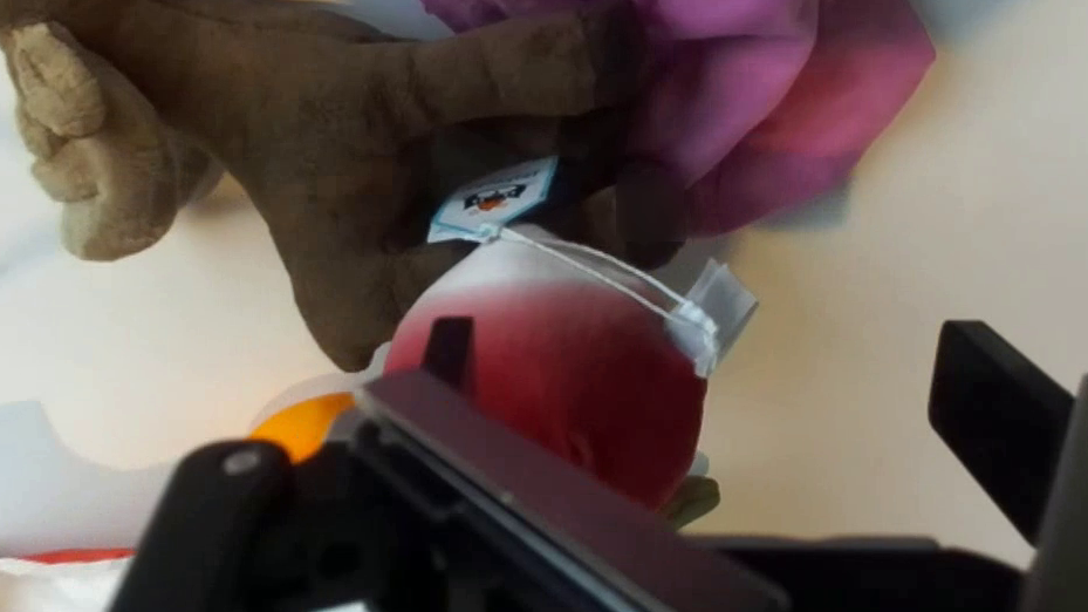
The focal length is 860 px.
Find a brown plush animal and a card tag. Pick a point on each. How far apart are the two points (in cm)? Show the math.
Brown plush animal: at (185, 77), depth ≈ 23.7 cm
Card tag: at (498, 197), depth ≈ 25.2 cm
Offset across the image ≈ 9.1 cm
Depth offset = 25.2 − 23.7 = 1.5 cm
Straight-line distance = √(offset across the image² + depth offset²) = √(9.1² + 1.5²) = 9.2 cm
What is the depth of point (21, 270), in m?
0.28
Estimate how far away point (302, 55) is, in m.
0.24
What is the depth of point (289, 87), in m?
0.23
